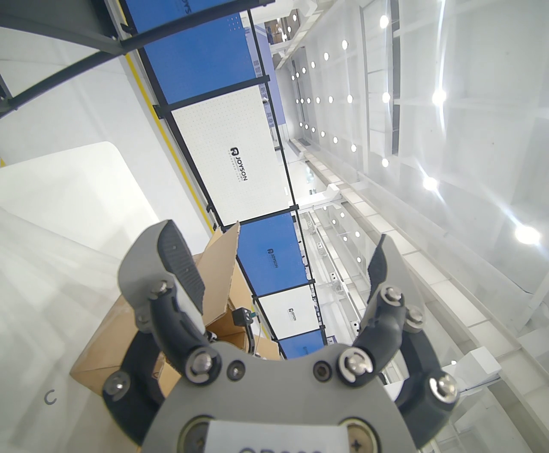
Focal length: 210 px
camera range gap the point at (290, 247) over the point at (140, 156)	1.49 m.
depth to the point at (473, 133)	5.93 m.
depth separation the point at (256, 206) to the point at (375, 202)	7.70 m.
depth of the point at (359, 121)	10.05 m.
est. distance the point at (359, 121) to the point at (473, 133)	5.17 m.
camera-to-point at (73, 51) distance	1.11 m.
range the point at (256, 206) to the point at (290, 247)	0.85 m.
